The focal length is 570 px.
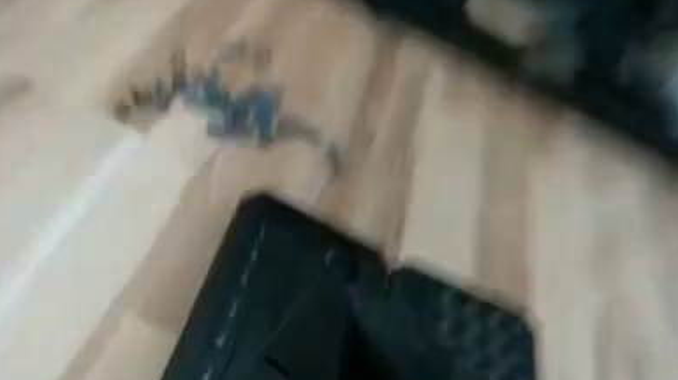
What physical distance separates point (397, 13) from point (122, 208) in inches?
14.18

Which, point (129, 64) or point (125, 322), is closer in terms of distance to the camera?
point (125, 322)

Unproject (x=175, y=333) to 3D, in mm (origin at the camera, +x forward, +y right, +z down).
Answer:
(255, -76, 67)

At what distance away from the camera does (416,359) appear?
0.239 feet

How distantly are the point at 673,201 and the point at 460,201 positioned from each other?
0.250 m

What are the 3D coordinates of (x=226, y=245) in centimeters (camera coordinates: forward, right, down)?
(28.3, -5.7, 2.8)

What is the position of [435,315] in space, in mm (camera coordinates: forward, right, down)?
(326, 53, 71)

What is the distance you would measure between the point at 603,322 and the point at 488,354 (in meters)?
0.111

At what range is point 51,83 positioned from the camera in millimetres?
317

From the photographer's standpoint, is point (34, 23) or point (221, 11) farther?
point (221, 11)

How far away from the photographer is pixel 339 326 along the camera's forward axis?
8.4cm

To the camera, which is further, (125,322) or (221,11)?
(221,11)

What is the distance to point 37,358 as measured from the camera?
0.221m

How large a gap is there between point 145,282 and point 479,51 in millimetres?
414

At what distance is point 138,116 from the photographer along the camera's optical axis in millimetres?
329

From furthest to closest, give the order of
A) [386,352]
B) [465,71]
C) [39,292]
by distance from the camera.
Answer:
[465,71] → [39,292] → [386,352]

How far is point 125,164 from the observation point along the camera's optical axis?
304 millimetres

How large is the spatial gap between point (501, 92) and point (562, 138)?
67 millimetres

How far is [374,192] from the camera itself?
376mm

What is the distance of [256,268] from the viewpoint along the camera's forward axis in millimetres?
280

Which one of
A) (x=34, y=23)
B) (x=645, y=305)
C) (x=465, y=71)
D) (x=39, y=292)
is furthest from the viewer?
(x=465, y=71)

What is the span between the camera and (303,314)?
8.7cm

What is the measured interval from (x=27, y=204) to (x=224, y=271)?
102 mm
